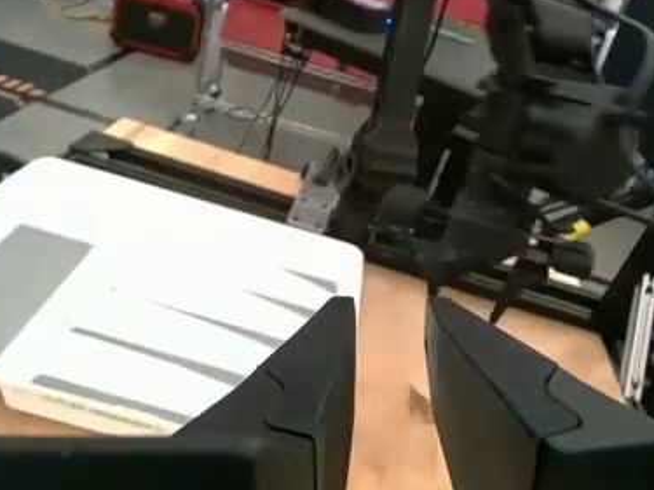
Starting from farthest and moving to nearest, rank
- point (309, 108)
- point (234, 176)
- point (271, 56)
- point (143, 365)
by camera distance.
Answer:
point (309, 108) > point (271, 56) > point (234, 176) > point (143, 365)

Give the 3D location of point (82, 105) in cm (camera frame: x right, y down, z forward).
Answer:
(-115.2, -66.0, 267.8)

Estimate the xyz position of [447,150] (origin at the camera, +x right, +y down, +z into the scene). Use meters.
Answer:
(0.248, -0.194, 1.153)

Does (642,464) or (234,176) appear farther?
(234,176)

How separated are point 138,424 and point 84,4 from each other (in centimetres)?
413.6

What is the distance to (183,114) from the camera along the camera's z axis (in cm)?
286.2

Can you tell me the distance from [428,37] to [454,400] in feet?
1.95

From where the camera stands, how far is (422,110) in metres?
1.12

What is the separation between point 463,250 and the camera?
0.43 metres

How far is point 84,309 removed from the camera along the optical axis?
1.707ft

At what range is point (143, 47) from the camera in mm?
3397

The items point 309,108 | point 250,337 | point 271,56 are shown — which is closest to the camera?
point 250,337

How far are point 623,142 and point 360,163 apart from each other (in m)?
0.33

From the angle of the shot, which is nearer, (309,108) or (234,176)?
(234,176)

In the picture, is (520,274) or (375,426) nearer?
(520,274)

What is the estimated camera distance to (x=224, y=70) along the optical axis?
2847 millimetres

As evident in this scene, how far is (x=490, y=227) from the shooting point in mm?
413

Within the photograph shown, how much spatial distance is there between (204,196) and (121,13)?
3059 millimetres

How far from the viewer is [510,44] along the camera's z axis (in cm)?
41.5

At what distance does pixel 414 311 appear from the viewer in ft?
2.22

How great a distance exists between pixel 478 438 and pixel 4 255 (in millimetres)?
592

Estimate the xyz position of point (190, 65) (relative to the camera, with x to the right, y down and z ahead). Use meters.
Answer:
(-0.828, -1.097, 3.438)

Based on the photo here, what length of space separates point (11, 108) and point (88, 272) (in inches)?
91.44
